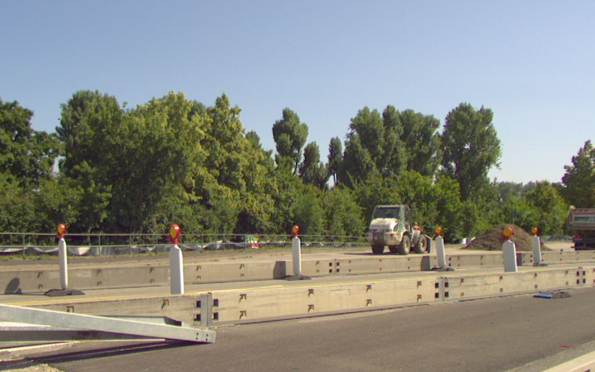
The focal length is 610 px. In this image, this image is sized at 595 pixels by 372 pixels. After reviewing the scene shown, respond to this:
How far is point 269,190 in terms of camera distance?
140 ft

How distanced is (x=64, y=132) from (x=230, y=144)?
119 ft

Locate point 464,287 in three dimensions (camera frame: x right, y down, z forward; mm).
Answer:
(3463, 2090, 13709)

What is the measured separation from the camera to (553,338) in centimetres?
895

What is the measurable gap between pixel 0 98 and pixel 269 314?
2731 centimetres

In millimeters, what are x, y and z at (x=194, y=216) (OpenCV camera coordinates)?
(-6067, 1675, 35365)

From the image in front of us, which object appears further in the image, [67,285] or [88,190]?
[88,190]

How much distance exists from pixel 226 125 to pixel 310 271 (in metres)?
24.1

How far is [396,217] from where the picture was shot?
3415 centimetres

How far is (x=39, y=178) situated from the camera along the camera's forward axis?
31.5 metres

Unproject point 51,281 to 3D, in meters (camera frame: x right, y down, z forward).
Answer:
(-5.66, 2.11, 13.26)

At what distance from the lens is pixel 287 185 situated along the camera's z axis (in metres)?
48.6

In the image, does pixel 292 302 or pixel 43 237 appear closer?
pixel 292 302

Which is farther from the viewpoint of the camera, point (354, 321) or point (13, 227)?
point (13, 227)

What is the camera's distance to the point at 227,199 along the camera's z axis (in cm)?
3898

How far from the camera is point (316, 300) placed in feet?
35.2

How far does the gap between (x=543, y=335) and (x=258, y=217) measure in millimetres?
33763

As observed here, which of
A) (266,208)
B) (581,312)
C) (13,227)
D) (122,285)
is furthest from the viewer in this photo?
(266,208)

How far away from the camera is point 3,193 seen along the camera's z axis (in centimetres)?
2615

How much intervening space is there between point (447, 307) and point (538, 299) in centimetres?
277

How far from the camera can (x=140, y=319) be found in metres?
7.42

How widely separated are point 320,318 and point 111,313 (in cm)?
432

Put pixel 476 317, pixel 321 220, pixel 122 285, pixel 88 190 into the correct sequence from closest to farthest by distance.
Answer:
pixel 476 317, pixel 122 285, pixel 88 190, pixel 321 220
